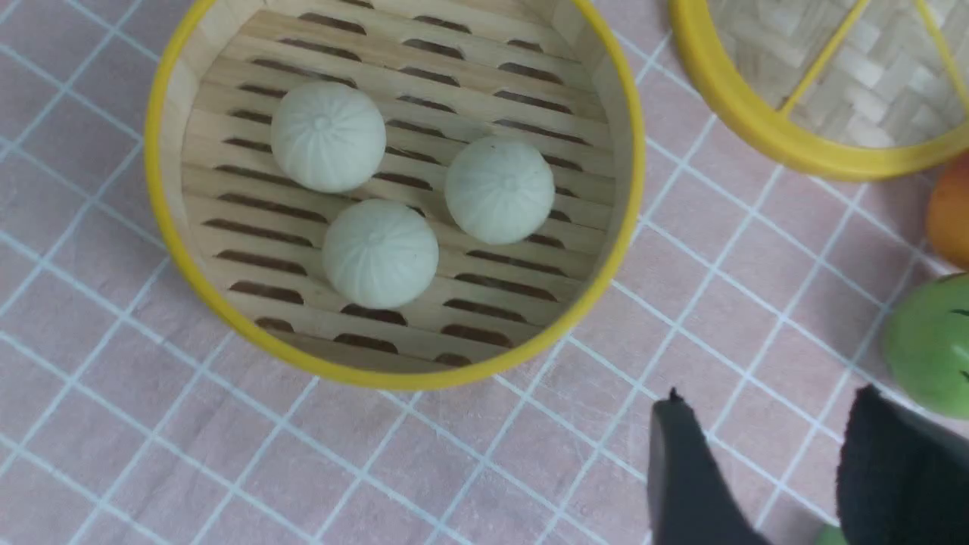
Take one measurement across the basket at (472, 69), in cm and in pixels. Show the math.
Physical span ≈ 21.5 cm
Edge pixels: (151, 194), (641, 194)
Span in pixels = 641 − 151 = 490 px
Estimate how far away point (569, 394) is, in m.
0.367
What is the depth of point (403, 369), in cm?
32.4
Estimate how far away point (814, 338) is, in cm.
38.5
